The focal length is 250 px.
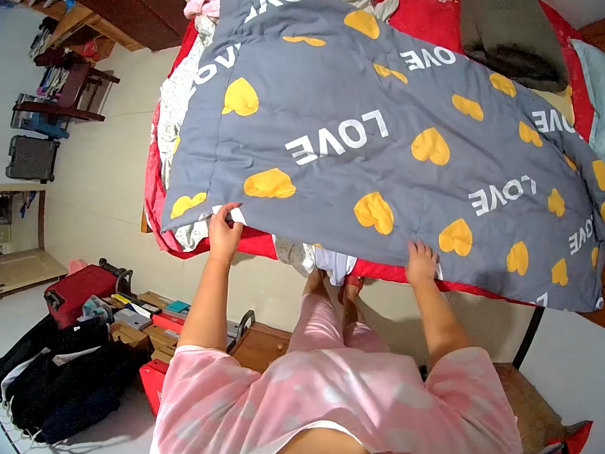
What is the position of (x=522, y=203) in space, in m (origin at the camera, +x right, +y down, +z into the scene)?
(0.797, -0.093, 0.660)

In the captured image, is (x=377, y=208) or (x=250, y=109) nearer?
(x=250, y=109)

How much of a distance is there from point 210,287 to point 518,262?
0.992 metres

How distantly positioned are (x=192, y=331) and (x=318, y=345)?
389mm

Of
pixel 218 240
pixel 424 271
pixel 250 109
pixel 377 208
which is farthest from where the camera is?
pixel 377 208

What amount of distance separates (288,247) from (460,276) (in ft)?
1.925

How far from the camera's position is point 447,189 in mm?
714

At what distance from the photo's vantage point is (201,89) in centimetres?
67.2

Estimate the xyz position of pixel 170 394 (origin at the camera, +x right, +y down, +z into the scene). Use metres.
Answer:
(-0.181, 0.224, 0.253)

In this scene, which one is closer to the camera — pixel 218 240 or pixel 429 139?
pixel 218 240

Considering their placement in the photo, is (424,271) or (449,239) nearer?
(424,271)

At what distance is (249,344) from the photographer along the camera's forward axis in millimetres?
1157

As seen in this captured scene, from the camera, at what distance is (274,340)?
1219mm

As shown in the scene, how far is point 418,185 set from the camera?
72.4 cm

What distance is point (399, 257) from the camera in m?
0.686

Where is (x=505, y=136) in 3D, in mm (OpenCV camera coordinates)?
(726, -335, 651)

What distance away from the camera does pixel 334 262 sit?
0.791 meters

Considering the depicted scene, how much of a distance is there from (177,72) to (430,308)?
1.147m

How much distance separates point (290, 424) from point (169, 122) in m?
0.912

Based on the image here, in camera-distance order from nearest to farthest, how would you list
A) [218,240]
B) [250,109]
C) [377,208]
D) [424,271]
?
[218,240], [424,271], [250,109], [377,208]

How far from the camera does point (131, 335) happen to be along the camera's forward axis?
0.987 m

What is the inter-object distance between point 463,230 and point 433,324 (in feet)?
1.395

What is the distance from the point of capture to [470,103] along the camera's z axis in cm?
67.2
